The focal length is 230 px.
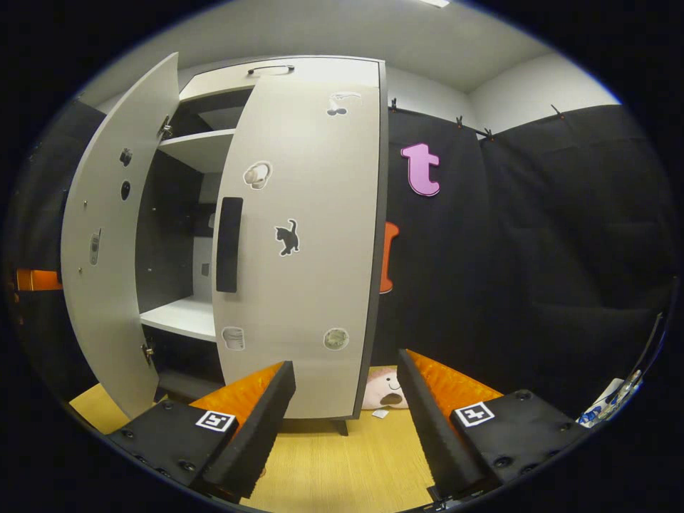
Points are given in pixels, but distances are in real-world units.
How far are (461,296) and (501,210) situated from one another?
525 mm

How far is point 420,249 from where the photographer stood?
0.927 metres

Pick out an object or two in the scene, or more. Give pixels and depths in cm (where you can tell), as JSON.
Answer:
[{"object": "white shelf", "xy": [184, 317], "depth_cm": 41.8}, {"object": "pink soft toy", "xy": [384, 388], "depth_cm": 55.8}, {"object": "wooden tabletop", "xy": [338, 463]}]

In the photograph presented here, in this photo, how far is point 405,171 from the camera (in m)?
0.917

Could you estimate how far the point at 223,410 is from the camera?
0.230 feet

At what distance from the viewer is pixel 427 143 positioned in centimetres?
92.6

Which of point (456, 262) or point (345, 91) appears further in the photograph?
point (456, 262)

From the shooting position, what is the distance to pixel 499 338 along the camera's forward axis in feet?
2.688

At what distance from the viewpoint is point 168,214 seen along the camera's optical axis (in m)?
0.471

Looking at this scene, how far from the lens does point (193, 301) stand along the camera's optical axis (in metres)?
0.567

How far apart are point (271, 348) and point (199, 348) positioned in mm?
429

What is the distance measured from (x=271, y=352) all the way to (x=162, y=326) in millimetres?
253

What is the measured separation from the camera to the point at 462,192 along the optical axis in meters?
0.938

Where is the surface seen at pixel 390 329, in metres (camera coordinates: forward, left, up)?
(0.921, -0.209, -0.356)

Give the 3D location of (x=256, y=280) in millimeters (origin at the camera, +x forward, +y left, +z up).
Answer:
(347, 138, -43)

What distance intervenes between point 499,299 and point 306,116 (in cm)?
109.5

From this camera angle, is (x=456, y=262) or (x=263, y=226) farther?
(x=456, y=262)

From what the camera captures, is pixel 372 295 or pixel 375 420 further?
pixel 375 420
